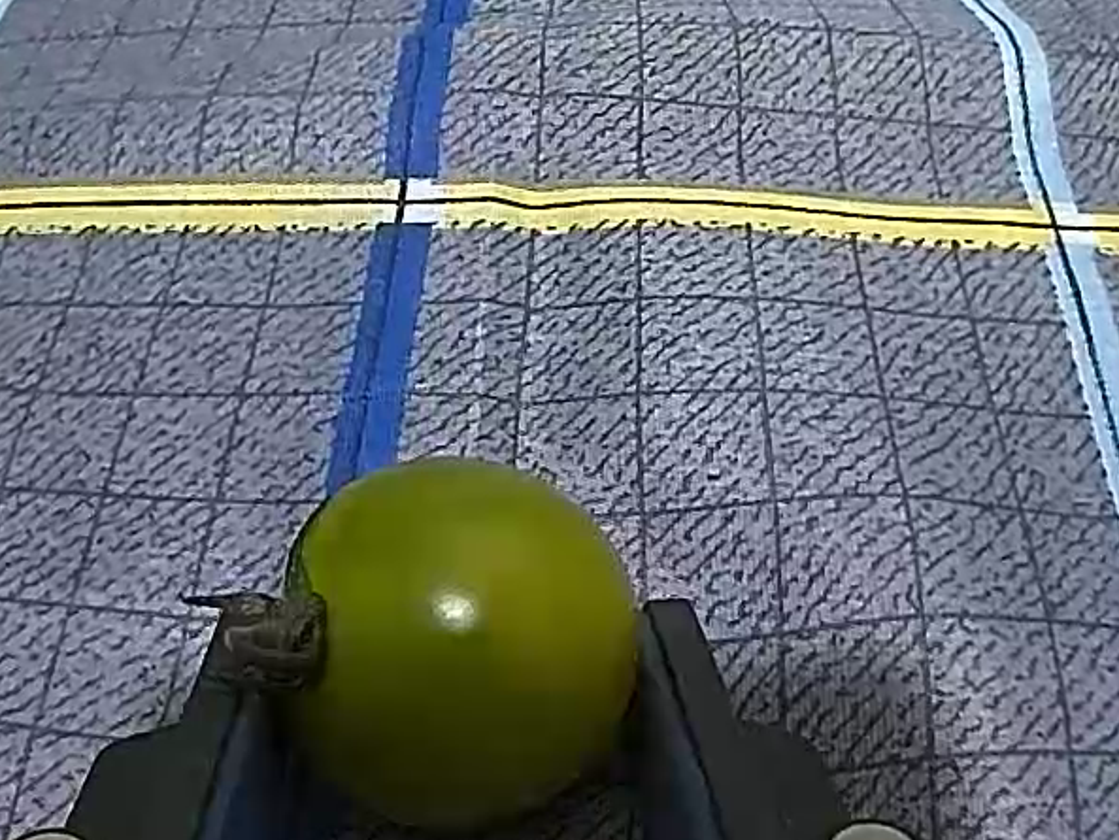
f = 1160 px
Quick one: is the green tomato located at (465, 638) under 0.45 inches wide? no
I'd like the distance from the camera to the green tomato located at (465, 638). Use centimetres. 9.8 centimetres
